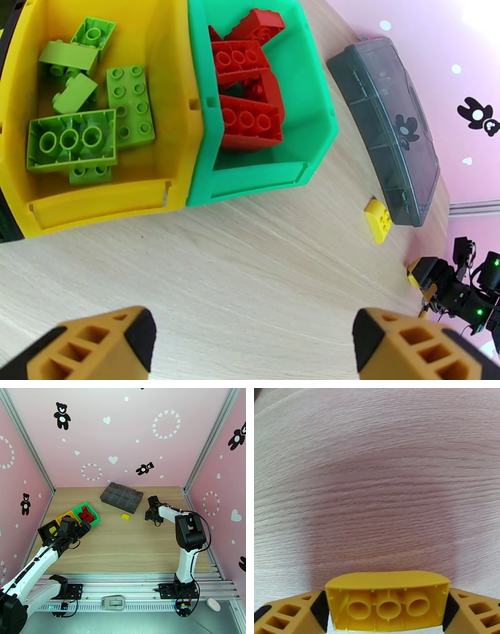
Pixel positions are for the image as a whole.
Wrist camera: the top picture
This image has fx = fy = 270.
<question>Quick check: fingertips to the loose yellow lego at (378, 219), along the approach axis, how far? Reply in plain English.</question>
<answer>The gripper's remaining advance to be level with the loose yellow lego at (378, 219) is 9.0in.</answer>
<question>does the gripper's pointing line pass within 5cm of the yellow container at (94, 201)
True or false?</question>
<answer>False</answer>
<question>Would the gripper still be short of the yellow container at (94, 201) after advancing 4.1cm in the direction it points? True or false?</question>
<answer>True</answer>
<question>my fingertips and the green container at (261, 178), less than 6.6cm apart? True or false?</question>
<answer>False</answer>
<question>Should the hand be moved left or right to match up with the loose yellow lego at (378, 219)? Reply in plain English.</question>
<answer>Aligning the TCP with the loose yellow lego at (378, 219) requires a shift to the right.</answer>
